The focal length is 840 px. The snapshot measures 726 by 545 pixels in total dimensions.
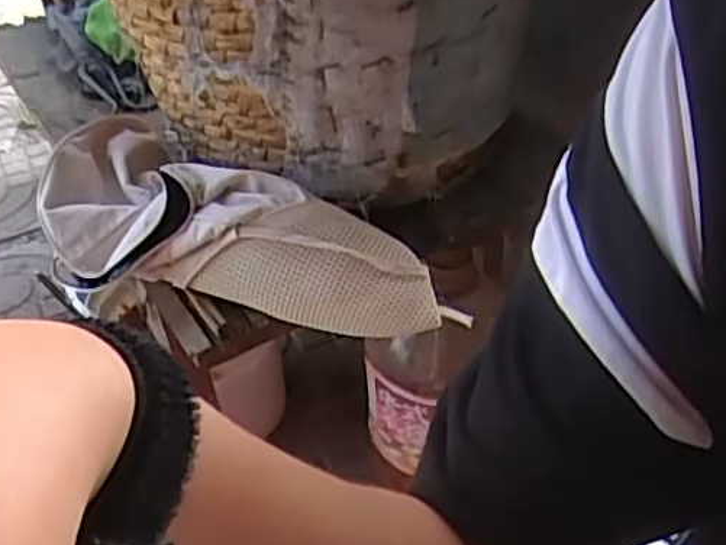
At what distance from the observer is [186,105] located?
0.641 metres

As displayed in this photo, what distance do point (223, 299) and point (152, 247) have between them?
0.062 meters

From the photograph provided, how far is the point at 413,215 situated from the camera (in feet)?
2.147

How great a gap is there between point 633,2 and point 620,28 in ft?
0.082

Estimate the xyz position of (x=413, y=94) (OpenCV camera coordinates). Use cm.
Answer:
(3.5, -12.3, 58.0)

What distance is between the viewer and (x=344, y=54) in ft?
1.810

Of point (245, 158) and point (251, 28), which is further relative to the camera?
point (245, 158)

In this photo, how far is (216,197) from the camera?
58.4 centimetres

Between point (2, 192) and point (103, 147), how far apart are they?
4.529ft

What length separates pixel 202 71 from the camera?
0.593 m

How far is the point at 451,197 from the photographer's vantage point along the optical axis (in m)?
0.659

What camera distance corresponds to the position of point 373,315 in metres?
0.576

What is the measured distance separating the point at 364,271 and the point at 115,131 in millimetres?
254

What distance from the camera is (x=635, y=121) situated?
259 mm

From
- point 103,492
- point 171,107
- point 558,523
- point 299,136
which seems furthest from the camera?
point 171,107

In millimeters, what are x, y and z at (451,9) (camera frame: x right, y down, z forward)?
(58, -173, 554)

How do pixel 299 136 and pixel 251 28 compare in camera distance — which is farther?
pixel 299 136

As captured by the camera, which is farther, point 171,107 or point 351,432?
point 351,432

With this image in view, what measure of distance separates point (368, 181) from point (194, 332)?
0.559 ft

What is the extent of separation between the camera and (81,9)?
1.125 m

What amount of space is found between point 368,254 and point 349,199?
87 mm

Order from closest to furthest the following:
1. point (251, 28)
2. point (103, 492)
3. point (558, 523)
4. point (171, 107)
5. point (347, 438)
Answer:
point (103, 492) < point (558, 523) < point (251, 28) < point (171, 107) < point (347, 438)

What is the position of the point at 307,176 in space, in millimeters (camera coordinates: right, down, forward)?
(-42, -73, 631)
